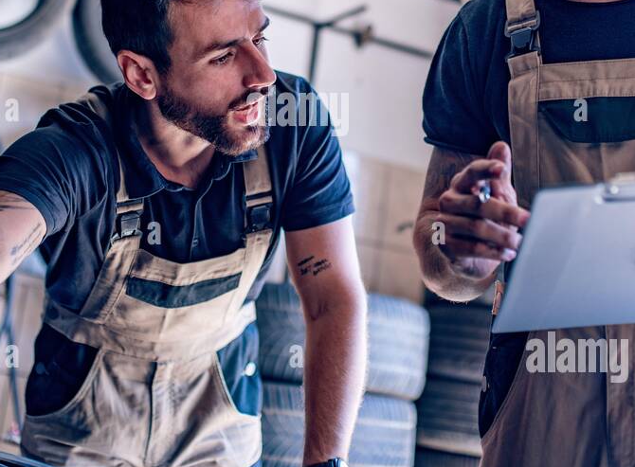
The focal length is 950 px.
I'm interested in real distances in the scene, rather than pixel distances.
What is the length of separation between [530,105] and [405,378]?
5.99 feet

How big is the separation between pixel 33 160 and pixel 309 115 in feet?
1.25

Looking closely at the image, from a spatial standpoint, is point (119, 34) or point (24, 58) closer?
point (119, 34)

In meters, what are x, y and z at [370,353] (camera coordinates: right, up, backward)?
(0.15, -0.34, -2.73)

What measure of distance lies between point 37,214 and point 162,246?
217mm

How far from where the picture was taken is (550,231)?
2.43 ft

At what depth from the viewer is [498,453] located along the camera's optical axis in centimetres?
103

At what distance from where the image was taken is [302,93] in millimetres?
1306

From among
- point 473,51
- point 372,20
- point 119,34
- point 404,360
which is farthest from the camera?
point 372,20

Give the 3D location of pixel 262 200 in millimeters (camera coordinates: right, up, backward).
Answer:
(-74, 44, -1255)

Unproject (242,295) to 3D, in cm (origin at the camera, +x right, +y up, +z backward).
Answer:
(-10, -8, -130)

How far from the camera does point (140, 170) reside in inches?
47.8

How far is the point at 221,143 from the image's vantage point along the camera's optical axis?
1238mm

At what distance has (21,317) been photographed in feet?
8.99

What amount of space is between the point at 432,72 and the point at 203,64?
12.6 inches

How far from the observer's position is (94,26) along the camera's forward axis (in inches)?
109

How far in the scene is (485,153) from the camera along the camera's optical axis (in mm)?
1124

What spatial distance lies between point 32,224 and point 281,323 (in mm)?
1526

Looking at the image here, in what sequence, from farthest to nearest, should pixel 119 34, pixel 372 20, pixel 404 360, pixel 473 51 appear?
pixel 372 20, pixel 404 360, pixel 119 34, pixel 473 51

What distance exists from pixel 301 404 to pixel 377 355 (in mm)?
309

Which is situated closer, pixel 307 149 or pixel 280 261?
pixel 307 149

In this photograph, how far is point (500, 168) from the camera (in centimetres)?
83

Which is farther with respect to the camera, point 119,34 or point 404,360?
point 404,360
